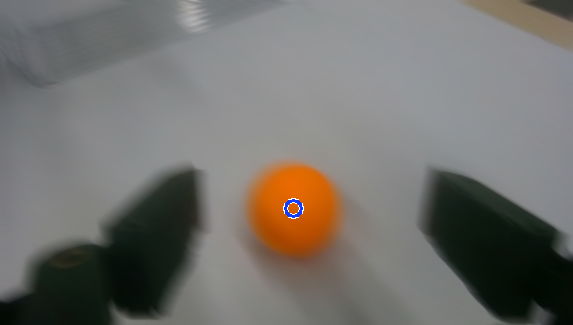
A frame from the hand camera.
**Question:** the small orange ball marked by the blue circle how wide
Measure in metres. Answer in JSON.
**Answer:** {"value_m": 0.038}

